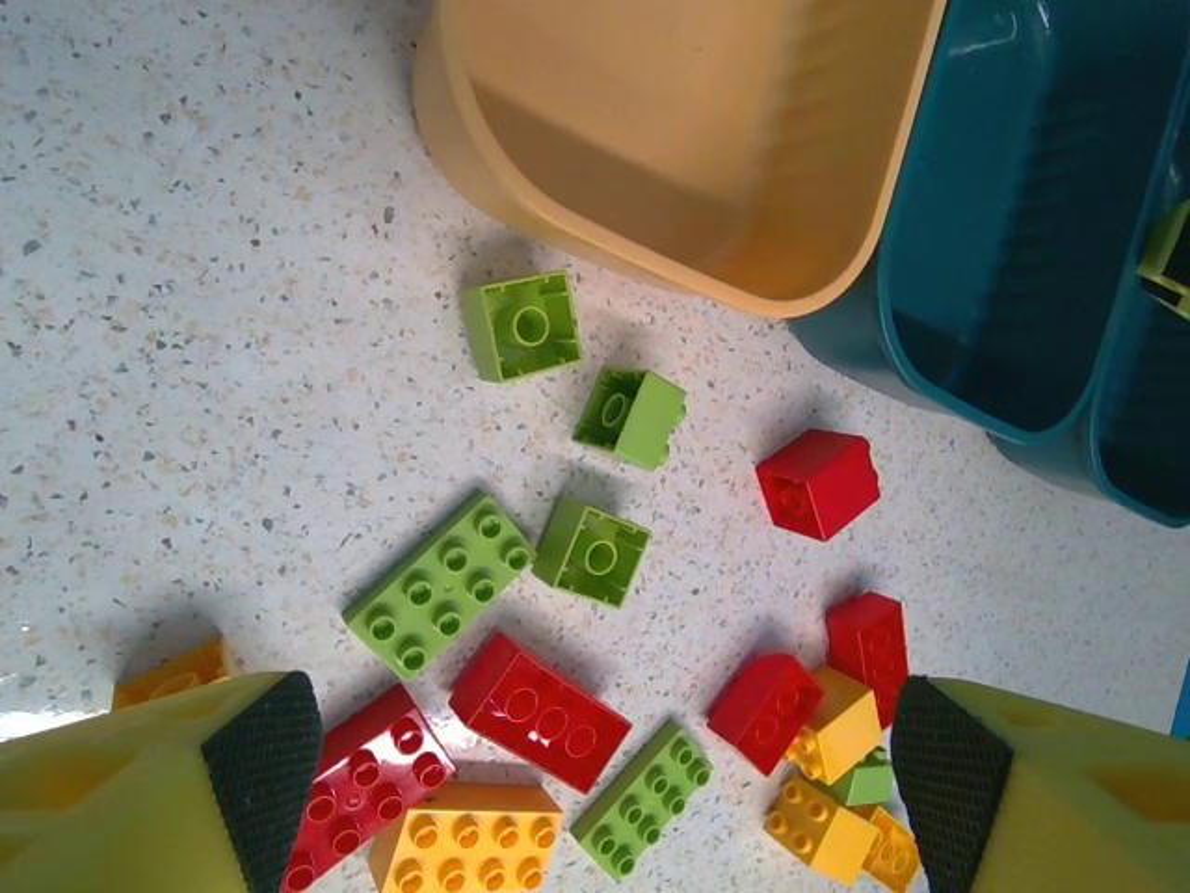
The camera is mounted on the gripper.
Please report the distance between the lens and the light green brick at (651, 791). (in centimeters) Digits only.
30.3

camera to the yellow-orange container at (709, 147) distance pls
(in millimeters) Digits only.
285

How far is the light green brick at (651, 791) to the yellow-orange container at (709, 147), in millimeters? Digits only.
264

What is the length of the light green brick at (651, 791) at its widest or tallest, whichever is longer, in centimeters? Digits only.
6.2

